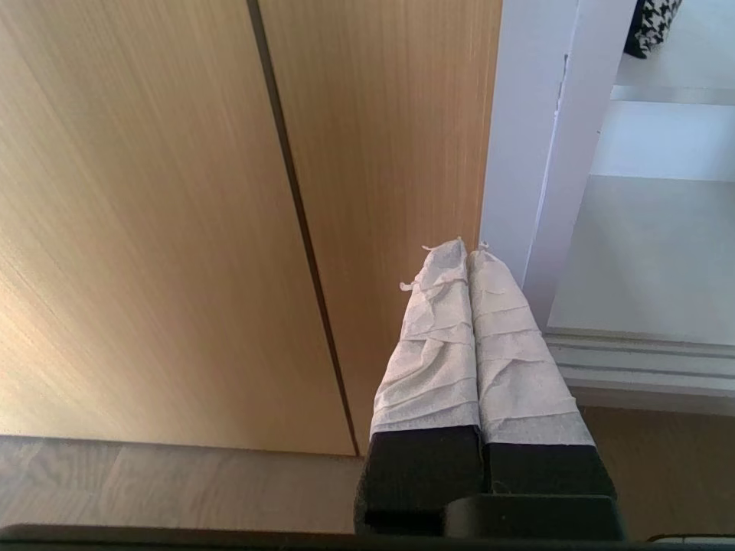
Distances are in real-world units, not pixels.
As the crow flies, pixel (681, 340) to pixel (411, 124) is 0.718 meters.
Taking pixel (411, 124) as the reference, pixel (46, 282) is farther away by 0.200 meters.
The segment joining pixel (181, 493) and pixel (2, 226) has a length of 0.485 meters.
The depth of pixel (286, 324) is 0.556 meters.
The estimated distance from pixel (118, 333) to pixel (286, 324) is 0.215 meters.
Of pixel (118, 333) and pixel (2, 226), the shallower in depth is pixel (2, 226).
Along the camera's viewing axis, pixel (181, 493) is 0.795 meters out.
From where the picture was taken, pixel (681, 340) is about 0.812 meters away.
